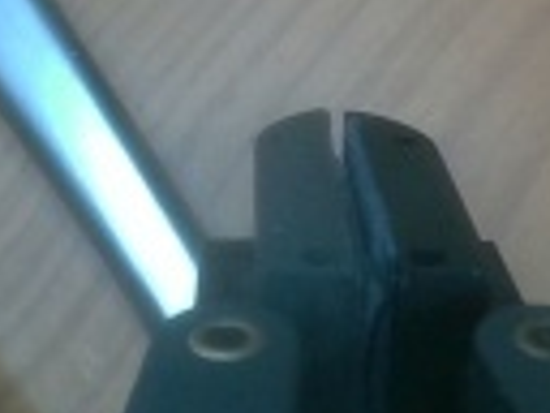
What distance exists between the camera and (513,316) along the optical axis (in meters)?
0.075

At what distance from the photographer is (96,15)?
120 millimetres

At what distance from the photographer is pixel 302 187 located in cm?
8.7

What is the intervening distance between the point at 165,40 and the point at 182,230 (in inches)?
1.38

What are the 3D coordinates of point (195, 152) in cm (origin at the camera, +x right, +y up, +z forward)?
(-1.0, 0.7, 11.6)

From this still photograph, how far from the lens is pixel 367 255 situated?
82mm

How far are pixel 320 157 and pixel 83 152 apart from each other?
3.2cm

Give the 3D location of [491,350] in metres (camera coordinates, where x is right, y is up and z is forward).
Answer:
(0.016, -0.011, 0.072)

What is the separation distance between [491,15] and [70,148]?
0.188 feet

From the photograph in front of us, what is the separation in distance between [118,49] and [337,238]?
52mm

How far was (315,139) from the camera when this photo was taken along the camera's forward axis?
0.305ft

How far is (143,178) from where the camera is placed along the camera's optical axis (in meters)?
0.103

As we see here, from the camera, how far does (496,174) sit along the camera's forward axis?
0.117 m

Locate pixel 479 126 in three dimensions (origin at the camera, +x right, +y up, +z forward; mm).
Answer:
(26, 10, 118)

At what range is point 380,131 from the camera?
0.304 feet

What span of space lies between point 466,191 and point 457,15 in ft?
0.079

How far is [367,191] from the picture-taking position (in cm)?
8.6
